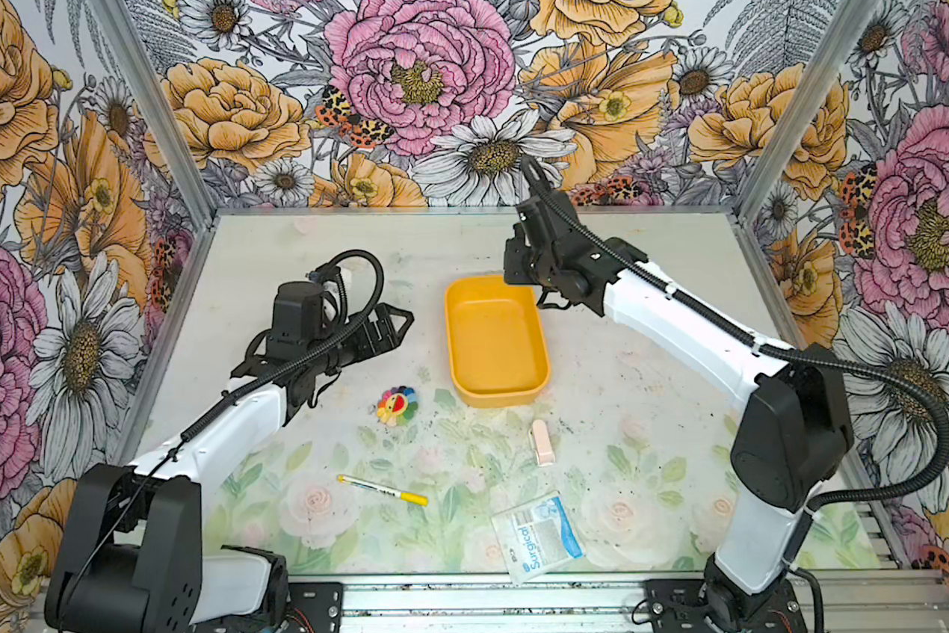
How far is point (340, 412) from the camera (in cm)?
94.2
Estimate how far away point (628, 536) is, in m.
0.824
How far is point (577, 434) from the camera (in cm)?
91.8
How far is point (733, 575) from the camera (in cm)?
64.3
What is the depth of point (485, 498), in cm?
85.4
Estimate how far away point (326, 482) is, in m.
0.870
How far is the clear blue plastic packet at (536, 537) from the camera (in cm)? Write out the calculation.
Actual span ~ 11.0 cm
Endpoints: (500, 550), (571, 524)
Apparent span = sqrt((571 - 500)**2 + (550 - 524)**2) = 76 px
Focal length ~ 570 px
Depth = focal length * actual span / apparent span = 570 * 11.0 / 76 = 82.5 cm
